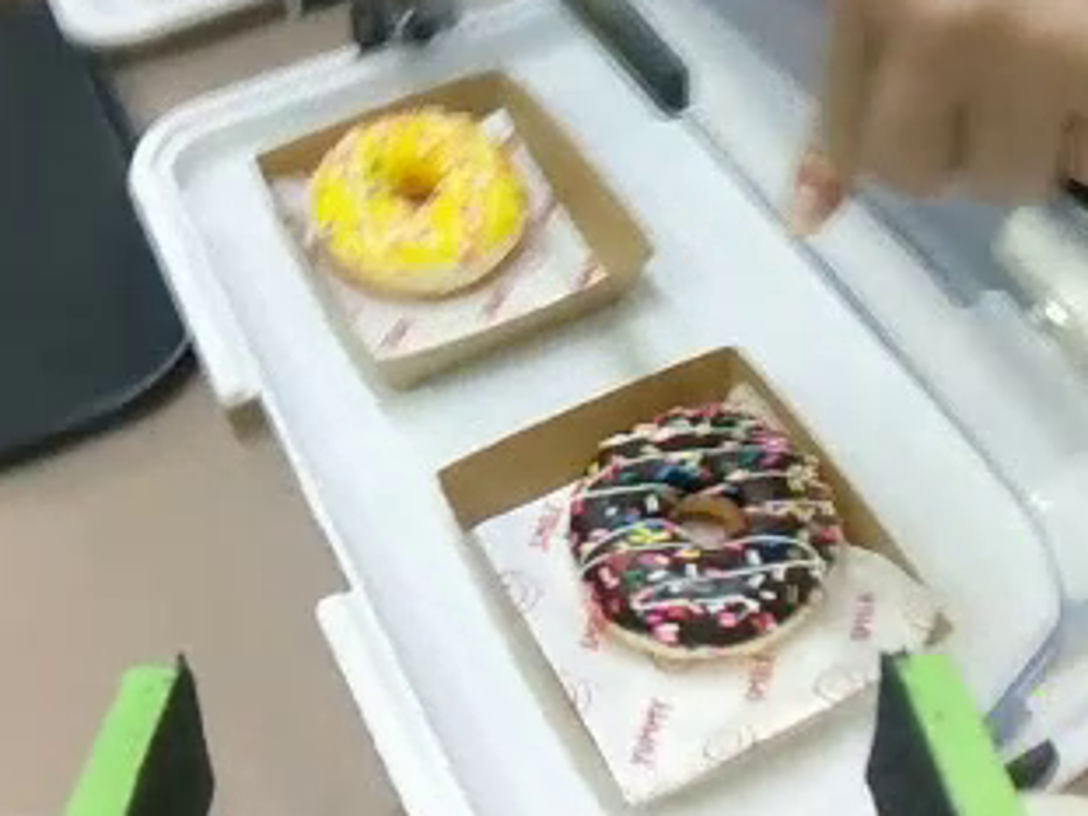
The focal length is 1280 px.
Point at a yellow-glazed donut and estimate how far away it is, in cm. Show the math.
Pixel: (421, 194)
Opposite edges: (315, 230), (518, 179)
Apparent size = √((518 - 315)² + (230 - 179)²) = 209 px
Real size ≈ 8.5 cm
Distance from the camera = focal length × real size / apparent size = 1280 × 8.5 / 209 = 52.1 cm
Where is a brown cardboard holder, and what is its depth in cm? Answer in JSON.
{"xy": [606, 225], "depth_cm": 50.4}
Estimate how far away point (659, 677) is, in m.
0.40
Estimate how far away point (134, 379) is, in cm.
51.3
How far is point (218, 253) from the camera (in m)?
0.54
